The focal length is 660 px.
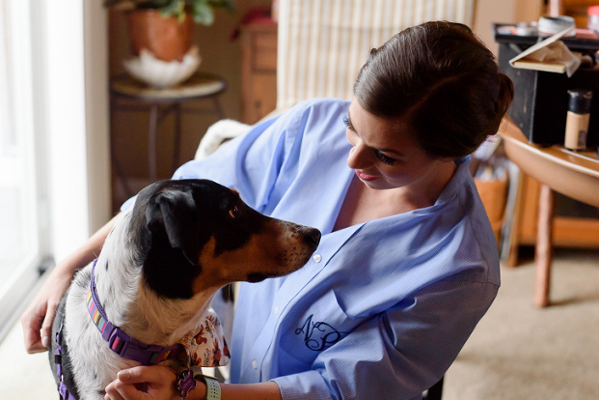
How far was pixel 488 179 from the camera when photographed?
268cm

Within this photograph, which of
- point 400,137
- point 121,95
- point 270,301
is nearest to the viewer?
point 400,137

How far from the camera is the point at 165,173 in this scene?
334 centimetres

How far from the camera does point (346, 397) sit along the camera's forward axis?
108 centimetres

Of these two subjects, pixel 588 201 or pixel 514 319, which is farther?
pixel 514 319

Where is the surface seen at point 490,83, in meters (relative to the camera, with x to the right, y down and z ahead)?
(0.29, -0.18, 1.04)

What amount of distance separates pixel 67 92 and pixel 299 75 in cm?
83

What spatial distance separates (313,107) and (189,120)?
2052mm

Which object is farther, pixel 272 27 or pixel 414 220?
pixel 272 27

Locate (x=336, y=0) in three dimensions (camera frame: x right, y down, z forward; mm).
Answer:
(129, -701, 2358)

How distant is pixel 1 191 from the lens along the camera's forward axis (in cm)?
249

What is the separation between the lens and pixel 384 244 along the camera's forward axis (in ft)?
3.78

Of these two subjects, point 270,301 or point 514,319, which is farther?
point 514,319

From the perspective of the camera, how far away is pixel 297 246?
109cm

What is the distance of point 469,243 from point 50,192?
1899 millimetres

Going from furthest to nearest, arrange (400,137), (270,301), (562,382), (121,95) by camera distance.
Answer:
(121,95), (562,382), (270,301), (400,137)

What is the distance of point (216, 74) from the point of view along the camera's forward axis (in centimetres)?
325

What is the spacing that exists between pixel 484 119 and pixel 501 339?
147 cm

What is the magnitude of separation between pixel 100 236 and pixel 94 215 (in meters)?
1.35

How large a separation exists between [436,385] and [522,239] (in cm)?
149

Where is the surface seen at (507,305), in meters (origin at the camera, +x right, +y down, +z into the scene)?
(0.79, 0.40, 2.52)

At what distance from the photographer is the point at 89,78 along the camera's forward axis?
234 centimetres

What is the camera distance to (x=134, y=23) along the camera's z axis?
262 cm
